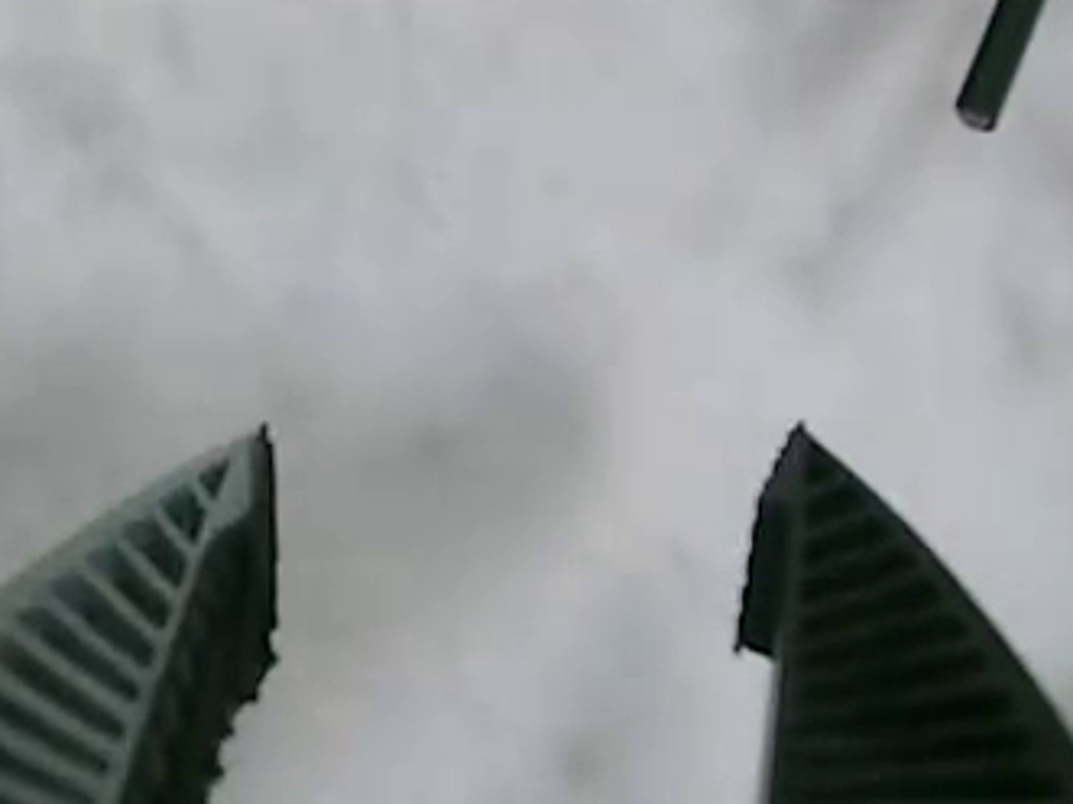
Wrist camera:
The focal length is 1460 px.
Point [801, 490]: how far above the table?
3.0cm
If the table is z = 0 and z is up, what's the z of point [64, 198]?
0.0cm
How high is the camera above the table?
14.8cm
